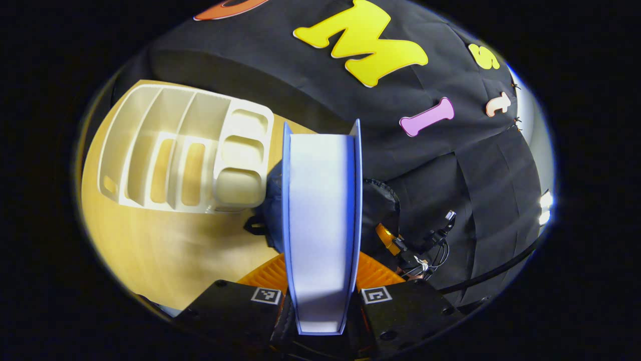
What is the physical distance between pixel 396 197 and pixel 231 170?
383mm

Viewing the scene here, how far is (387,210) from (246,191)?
13.49 inches

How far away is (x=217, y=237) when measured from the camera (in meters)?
0.288

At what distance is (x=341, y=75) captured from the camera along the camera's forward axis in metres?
0.368

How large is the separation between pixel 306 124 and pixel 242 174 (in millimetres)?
454

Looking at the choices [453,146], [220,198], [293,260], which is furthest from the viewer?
[453,146]

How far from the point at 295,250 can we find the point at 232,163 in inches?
8.64

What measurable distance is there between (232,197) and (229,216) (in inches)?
5.03

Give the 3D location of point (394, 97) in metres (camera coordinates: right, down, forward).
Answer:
(0.252, -0.330, 0.427)

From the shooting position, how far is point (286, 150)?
0.085 metres

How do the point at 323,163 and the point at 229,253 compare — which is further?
the point at 229,253

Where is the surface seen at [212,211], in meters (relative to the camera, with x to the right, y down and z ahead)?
(-0.250, 0.077, 0.299)

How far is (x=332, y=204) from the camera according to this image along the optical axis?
0.287 feet

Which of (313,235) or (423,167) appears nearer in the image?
(313,235)

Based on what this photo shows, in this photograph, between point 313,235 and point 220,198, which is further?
point 220,198

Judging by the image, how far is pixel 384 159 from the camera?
0.713 m

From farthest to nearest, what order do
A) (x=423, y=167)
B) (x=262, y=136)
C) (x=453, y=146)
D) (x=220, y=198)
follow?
(x=423, y=167), (x=453, y=146), (x=262, y=136), (x=220, y=198)

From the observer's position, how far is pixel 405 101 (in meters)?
0.435

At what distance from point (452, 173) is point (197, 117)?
3.472 ft

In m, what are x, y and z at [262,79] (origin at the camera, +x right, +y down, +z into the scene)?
(-0.171, -0.343, 0.355)

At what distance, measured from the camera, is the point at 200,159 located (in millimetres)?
307

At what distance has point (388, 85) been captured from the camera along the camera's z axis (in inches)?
15.15

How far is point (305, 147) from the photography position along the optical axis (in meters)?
0.089
